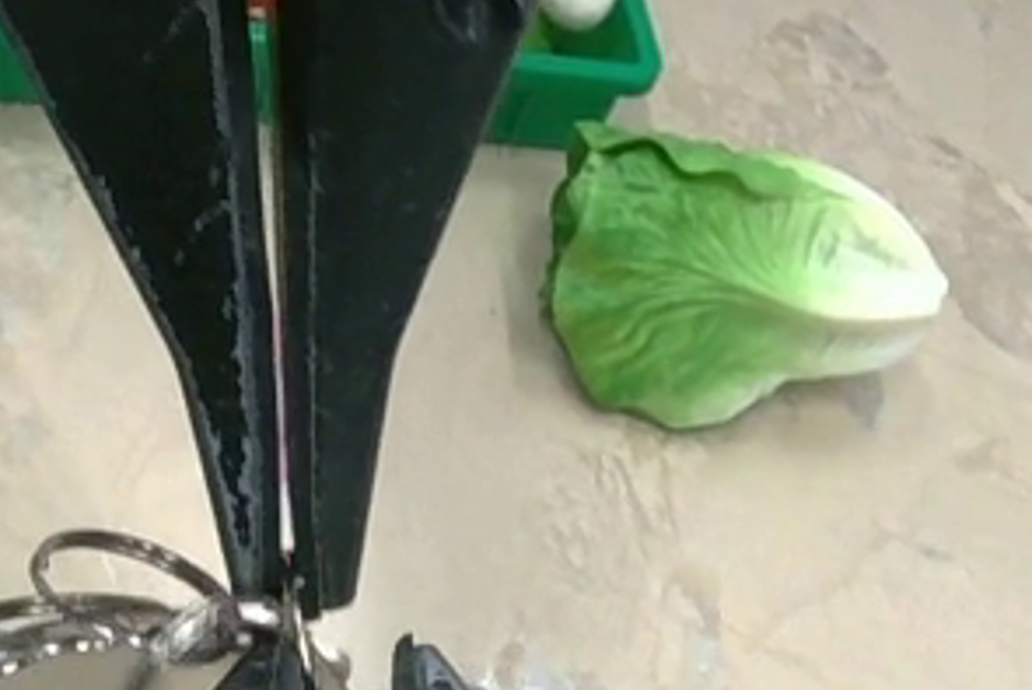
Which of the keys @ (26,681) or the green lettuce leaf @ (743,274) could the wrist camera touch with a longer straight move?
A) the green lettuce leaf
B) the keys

A

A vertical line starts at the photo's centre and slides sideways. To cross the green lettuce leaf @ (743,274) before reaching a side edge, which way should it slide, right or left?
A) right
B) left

A

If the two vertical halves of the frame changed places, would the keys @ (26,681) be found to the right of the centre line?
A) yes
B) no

A

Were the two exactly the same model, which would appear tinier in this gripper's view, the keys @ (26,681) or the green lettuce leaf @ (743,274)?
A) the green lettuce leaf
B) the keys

A

